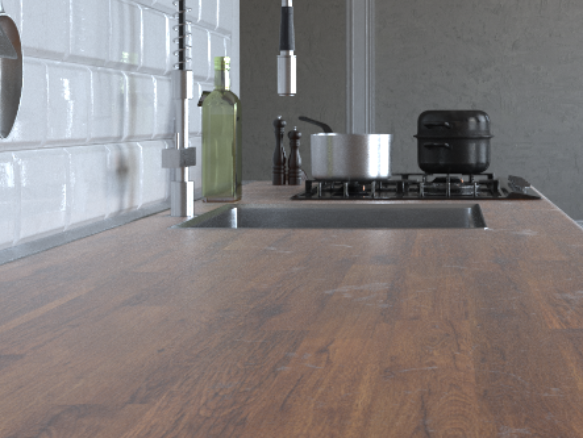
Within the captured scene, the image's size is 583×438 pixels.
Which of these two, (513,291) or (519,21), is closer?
(513,291)

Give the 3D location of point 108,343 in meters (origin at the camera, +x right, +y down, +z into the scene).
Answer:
(-0.13, 0.09, 0.87)

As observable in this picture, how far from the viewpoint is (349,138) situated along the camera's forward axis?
2372mm

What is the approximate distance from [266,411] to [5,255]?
81 centimetres

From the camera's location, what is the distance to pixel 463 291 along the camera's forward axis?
3.56 ft

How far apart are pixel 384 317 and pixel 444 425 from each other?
0.33m

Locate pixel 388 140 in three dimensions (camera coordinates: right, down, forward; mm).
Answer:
(201, -164, 2414)

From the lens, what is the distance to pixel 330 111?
10.6m

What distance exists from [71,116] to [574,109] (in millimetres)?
6756

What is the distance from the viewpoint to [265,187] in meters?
2.74

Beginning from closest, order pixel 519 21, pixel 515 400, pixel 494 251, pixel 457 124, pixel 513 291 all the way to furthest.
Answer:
pixel 515 400
pixel 513 291
pixel 494 251
pixel 457 124
pixel 519 21

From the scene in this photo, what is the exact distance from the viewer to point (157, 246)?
1512 millimetres

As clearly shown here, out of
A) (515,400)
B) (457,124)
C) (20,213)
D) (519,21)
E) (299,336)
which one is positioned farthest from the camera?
(519,21)

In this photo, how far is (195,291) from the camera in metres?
1.12

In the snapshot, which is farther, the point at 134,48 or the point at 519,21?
the point at 519,21

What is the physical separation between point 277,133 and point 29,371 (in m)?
2.06

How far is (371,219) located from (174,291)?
1079 mm

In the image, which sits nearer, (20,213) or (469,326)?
(469,326)

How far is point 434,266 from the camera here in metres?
1.27

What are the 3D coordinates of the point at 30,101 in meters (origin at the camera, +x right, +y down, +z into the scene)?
(-0.33, -0.15, 1.52)

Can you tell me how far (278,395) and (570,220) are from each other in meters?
1.19

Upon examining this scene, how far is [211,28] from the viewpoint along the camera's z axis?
104 inches

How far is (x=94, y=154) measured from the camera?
180cm
